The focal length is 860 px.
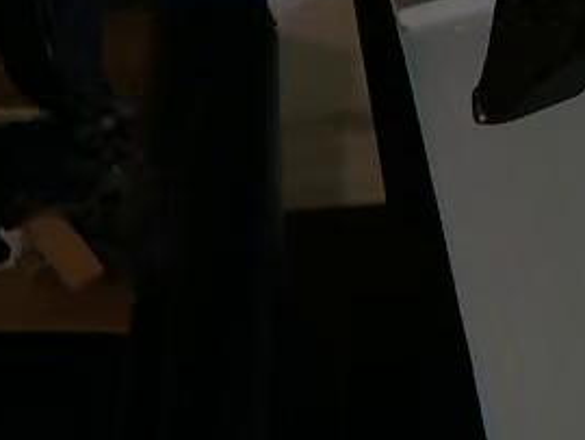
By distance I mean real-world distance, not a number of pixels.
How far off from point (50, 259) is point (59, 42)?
79.3 centimetres

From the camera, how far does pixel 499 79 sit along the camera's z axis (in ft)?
0.35

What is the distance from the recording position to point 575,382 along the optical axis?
468 mm

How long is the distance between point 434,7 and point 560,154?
211 mm

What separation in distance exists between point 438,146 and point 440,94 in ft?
0.20

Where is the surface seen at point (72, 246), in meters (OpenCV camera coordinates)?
(-0.222, 0.026, 0.841)

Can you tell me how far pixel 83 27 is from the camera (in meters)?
0.09

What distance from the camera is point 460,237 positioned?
55.6 cm

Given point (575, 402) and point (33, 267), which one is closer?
point (575, 402)

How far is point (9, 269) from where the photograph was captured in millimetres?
871

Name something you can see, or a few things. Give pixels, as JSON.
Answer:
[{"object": "blue handle", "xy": [209, 157]}]

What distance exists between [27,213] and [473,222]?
17.30 inches

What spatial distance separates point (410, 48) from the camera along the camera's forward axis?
71.3cm

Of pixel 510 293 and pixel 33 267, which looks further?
pixel 33 267

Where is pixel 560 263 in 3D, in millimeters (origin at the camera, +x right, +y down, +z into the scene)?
(158, 26, 524)

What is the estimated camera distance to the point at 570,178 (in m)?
0.57

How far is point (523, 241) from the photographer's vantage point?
541 mm
